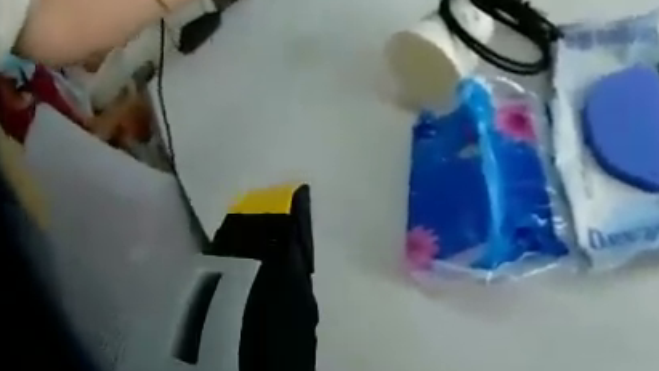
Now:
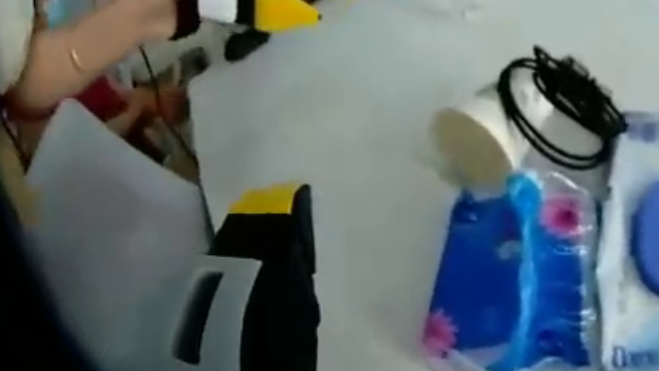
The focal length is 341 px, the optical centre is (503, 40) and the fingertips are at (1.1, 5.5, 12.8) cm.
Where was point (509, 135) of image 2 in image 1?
[455, 48]
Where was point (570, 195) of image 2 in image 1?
[519, 101]
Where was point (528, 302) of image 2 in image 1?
[496, 197]
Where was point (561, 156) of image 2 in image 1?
[506, 63]
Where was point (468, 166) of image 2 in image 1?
[420, 85]
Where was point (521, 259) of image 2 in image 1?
[482, 158]
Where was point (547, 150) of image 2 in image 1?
[492, 58]
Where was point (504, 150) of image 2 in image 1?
[452, 61]
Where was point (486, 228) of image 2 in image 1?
[446, 141]
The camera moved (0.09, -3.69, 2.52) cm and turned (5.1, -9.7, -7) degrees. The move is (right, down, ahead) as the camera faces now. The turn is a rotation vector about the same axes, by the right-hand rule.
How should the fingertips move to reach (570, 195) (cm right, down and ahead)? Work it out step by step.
Match in image 1: (519, 101)
Lens distortion: too large to triangulate
Estimated depth: about 21.6 cm
Right of the camera: about 4.6 cm
Down from the camera: about 10.7 cm
From the fingertips = (right, down, depth) - fingertips = (4.6, 10.7, 21.6) - (1.1, 5.5, 12.8) = (3.5, 5.2, 8.8) cm
Between the fingers? no
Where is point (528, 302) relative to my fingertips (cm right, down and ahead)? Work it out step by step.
Match in image 1: (496, 197)
Lens distortion: too large to triangulate
Estimated depth: about 13.9 cm
Right of the camera: about 1.3 cm
Down from the camera: about 13.7 cm
From the fingertips = (right, down, depth) - fingertips = (1.3, 13.7, 13.9) - (1.1, 5.5, 12.8) = (0.2, 8.2, 1.1) cm
Between the fingers? no
